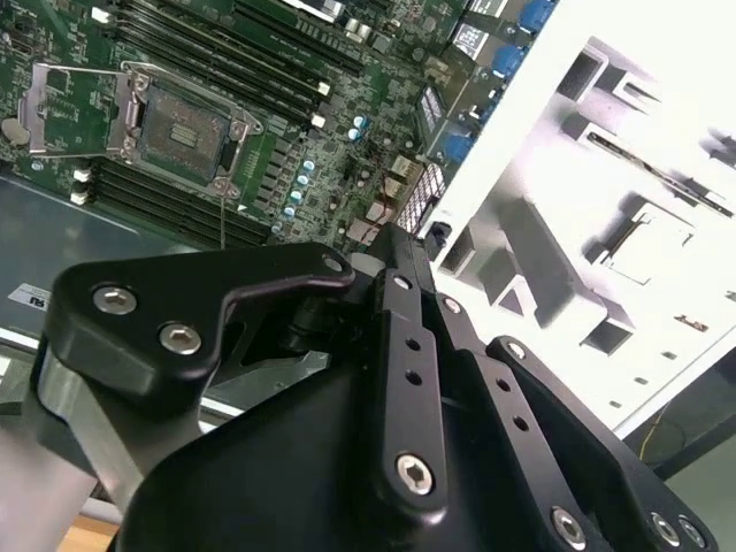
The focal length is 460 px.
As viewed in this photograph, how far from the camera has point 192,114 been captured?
1.062 ft

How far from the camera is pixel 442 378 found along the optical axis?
0.347 feet

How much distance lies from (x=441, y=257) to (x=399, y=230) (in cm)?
5.7

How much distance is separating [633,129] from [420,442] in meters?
0.351

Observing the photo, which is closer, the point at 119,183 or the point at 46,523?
the point at 119,183

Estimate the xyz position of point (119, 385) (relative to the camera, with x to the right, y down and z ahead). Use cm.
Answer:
(-3.7, 1.7, 6.7)

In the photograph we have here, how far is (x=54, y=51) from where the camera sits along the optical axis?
30.7cm

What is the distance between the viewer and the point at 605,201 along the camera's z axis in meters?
0.363

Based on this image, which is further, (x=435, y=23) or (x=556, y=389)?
(x=435, y=23)

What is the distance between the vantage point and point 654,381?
47.2 centimetres

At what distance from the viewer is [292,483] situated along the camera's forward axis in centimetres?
6.2

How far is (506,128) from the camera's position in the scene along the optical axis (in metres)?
0.177

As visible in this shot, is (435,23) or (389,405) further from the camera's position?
(435,23)

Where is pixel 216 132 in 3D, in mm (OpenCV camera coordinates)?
(-109, -102, 330)

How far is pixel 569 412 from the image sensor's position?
9.8 centimetres

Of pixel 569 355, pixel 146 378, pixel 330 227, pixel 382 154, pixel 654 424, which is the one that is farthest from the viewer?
pixel 654 424

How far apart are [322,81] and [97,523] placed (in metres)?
1.071

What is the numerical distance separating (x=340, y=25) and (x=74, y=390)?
226mm

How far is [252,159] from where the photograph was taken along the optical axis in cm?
34.2

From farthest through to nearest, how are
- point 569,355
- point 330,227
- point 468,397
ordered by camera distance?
point 569,355 > point 330,227 > point 468,397

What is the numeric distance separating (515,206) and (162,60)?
0.282 m

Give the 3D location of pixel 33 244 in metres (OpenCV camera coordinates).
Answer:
(-0.230, -0.020, 0.312)
